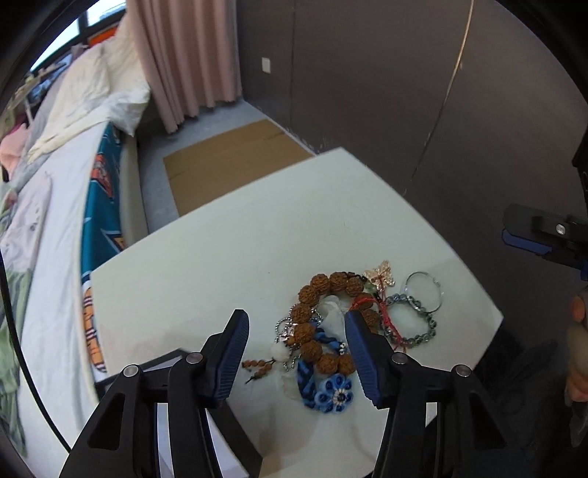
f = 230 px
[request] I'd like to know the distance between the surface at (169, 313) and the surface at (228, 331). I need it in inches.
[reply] 6 inches
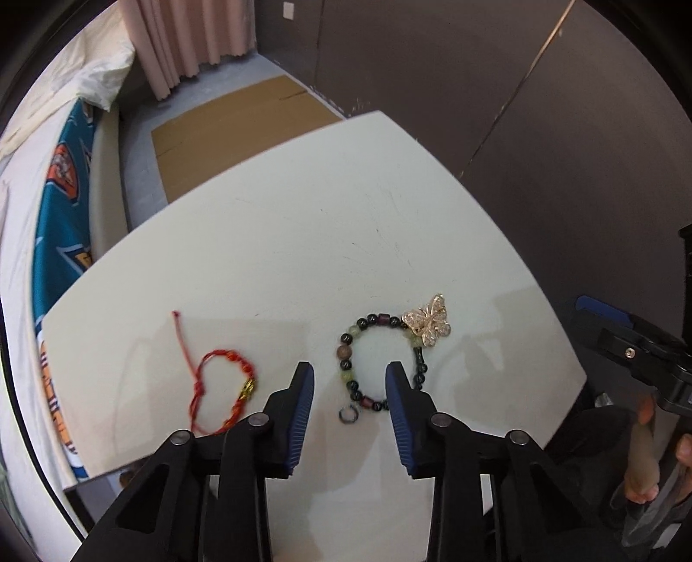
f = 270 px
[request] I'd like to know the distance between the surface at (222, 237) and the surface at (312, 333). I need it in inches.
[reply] 4 inches
